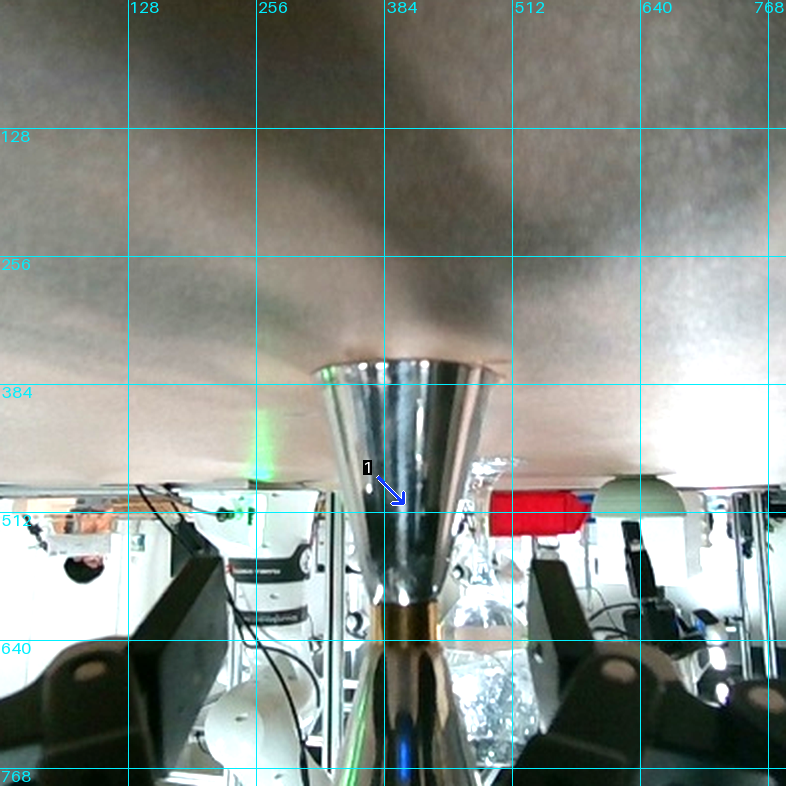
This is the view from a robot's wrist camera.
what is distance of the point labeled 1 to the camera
Maybe 6.1 inches.
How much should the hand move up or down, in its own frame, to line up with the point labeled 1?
Move 1.1 inches up.
